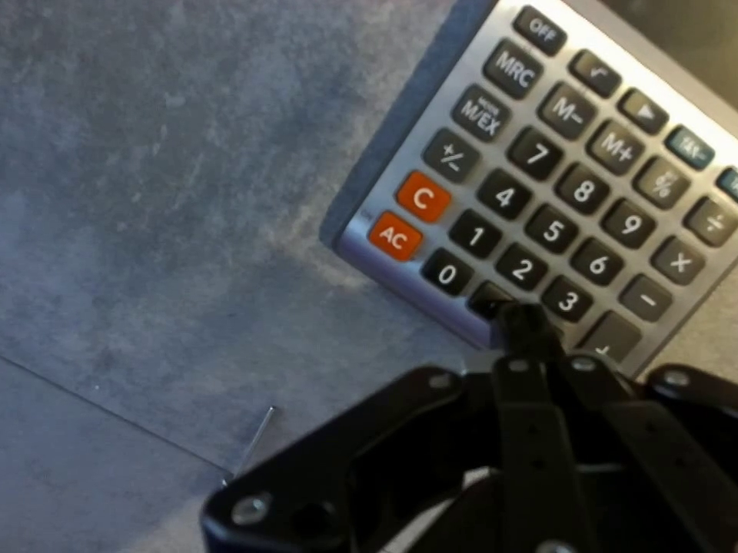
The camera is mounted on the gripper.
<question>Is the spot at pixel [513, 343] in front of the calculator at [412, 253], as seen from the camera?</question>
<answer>Yes</answer>
